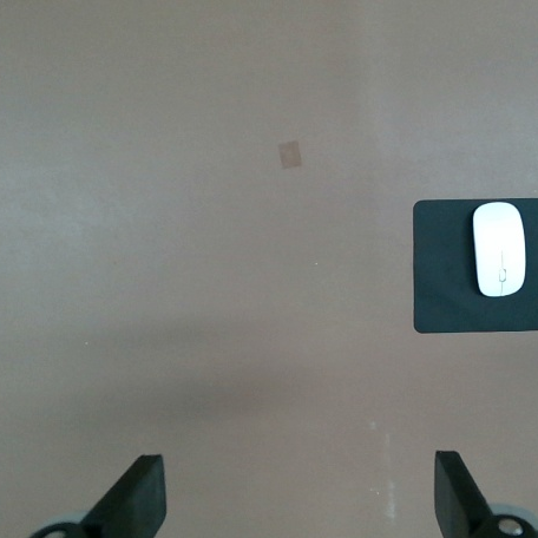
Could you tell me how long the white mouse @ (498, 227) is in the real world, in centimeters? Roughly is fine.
11 centimeters
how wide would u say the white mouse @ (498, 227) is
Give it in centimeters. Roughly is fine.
6 centimeters
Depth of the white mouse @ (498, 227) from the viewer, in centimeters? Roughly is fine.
54 centimeters
